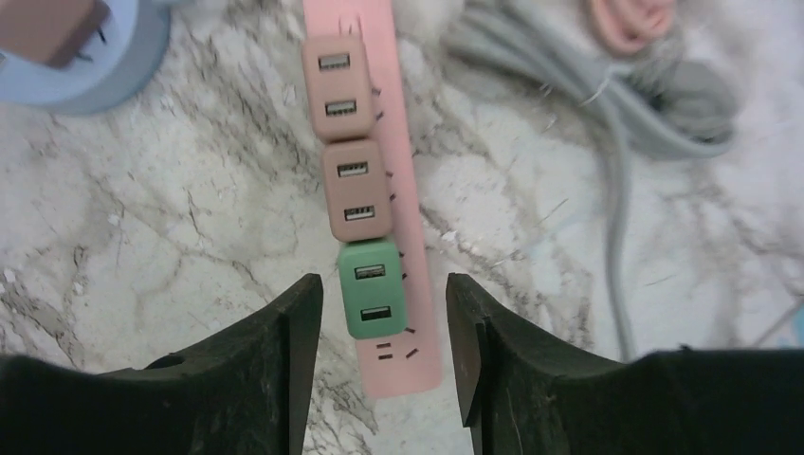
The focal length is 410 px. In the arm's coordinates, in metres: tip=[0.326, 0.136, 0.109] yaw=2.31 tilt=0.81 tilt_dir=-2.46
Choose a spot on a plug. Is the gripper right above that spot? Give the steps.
Plug: at (370, 265)
Where the gripper would land: (384, 271)
Error right in the image ≈ -0.006 m
Error up in the image ≈ 0.003 m
Image right, in the arm's axes = (cos(yaw), sin(yaw)) = (cos(2.31), sin(2.31)) = (-0.674, 0.739)
Image up, in the arm's axes = (-sin(yaw), cos(yaw)) = (-0.739, -0.674)
Move = error right × image right + error up × image up = -0.006 × (-0.674, 0.739) + 0.003 × (-0.739, -0.674) = (0.002, -0.006) m
Goal = tip + move = (0.326, 0.136) + (0.002, -0.006) = (0.328, 0.130) m
Distance to move = √(0.002² + (-0.006)²) = 0.006 m
Lined up (within 0.02 m)? 0.006 < 0.02, so yes
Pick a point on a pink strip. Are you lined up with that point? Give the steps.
Pink strip: at (400, 374)
Where the gripper would land: (384, 271)
Error right in the image ≈ 0.009 m
Error up in the image ≈ -0.065 m
Image right, in the arm's axes = (cos(yaw), sin(yaw)) = (cos(2.31), sin(2.31)) = (-0.674, 0.739)
Image up, in the arm's axes = (-sin(yaw), cos(yaw)) = (-0.739, -0.674)
Move = error right × image right + error up × image up = 0.009 × (-0.674, 0.739) + (-0.065) × (-0.739, -0.674) = (0.042, 0.050) m
Goal = tip + move = (0.326, 0.136) + (0.042, 0.050) = (0.368, 0.186) m
Distance to move = √(0.042² + 0.050²) = 0.065 m
Lined up (within 0.02 m)? 0.065 ≥ 0.02, so no
